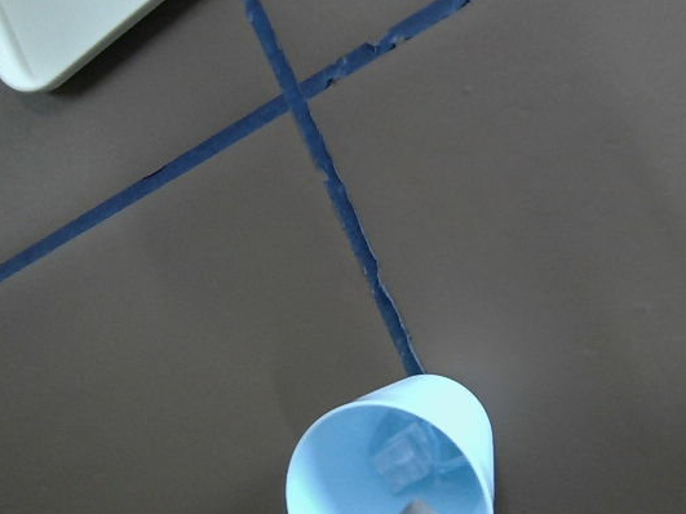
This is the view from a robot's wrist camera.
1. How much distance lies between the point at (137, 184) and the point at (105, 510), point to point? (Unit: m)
0.198m.
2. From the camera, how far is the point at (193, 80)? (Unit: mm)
331mm.
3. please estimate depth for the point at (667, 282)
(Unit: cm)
25.2cm.
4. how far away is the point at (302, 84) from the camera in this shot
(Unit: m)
0.307m.
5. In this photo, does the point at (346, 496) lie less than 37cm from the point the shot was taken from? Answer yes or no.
Yes.
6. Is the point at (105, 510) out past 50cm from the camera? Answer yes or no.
No.
